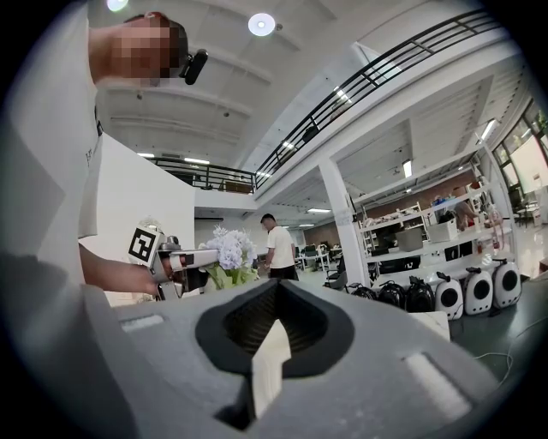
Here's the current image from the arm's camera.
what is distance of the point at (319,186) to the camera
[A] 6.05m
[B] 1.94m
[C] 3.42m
C
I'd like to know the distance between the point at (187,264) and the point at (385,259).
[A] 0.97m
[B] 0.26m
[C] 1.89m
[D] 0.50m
C
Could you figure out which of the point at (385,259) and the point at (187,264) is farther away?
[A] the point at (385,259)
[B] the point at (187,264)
A
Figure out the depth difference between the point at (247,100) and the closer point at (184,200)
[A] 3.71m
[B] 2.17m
B
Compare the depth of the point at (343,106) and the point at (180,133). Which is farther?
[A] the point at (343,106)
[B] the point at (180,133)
B
